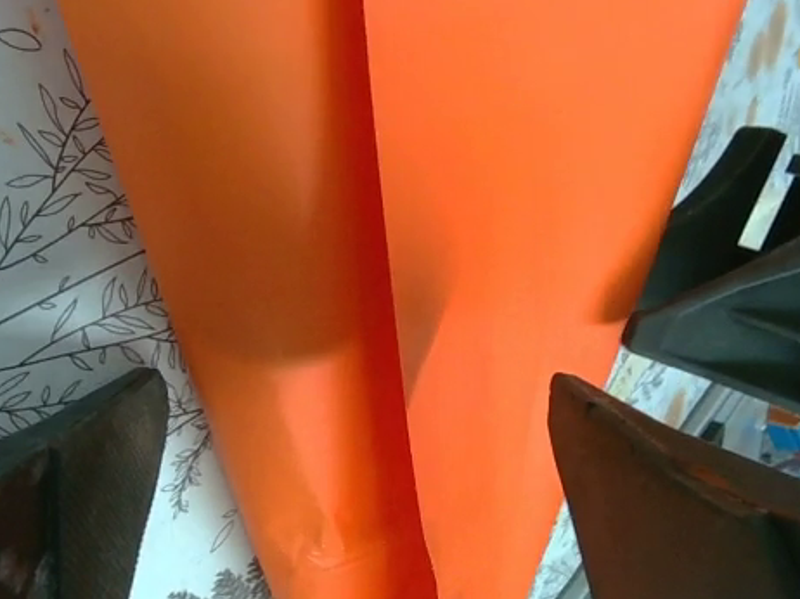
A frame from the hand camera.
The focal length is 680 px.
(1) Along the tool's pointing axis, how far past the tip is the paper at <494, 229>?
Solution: 0.040 m
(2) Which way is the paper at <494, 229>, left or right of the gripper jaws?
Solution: right
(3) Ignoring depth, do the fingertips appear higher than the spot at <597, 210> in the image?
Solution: no
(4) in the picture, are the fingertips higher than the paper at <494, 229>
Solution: no
